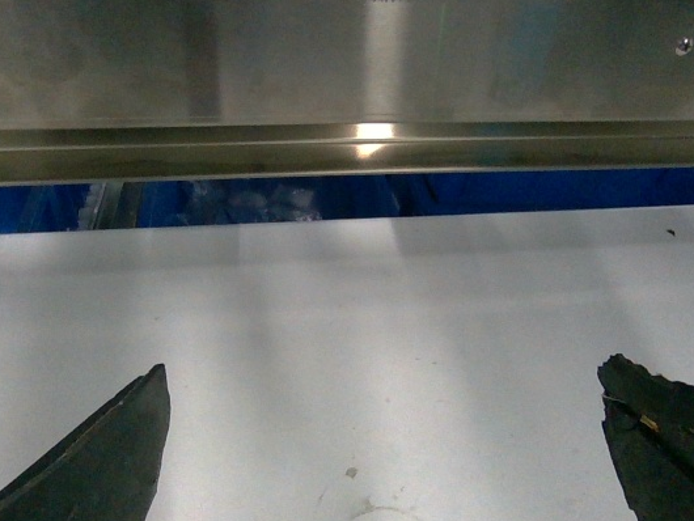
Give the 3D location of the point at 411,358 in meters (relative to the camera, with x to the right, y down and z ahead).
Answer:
(0.038, 0.057, 0.310)

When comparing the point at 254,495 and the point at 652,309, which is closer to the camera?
the point at 254,495

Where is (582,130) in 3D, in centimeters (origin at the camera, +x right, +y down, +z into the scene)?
(13.1, -7.3, 29.9)

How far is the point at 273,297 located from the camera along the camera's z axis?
1.071ft

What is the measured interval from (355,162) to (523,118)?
0.090 metres

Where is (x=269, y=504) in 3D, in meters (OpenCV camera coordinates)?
(-0.038, 0.118, 0.249)

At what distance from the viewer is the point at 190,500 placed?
246 millimetres

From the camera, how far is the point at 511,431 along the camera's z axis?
28.7 centimetres

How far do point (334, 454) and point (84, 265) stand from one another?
0.196m

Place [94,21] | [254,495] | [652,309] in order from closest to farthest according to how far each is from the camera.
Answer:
[94,21], [254,495], [652,309]

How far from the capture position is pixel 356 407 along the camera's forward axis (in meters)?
0.286

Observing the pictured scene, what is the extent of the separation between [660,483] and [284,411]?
218 mm

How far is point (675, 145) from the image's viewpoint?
12.26 inches

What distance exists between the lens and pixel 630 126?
301 millimetres

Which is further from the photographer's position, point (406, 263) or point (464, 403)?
point (406, 263)

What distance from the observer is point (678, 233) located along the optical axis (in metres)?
0.402

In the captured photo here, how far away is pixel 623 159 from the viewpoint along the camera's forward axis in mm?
311

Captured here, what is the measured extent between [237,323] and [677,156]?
0.912 ft

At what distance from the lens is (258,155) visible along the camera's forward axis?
26.9cm

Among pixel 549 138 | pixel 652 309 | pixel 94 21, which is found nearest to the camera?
pixel 94 21

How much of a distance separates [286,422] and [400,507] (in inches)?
2.81

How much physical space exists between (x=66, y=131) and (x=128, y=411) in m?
0.213

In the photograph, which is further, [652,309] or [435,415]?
[652,309]
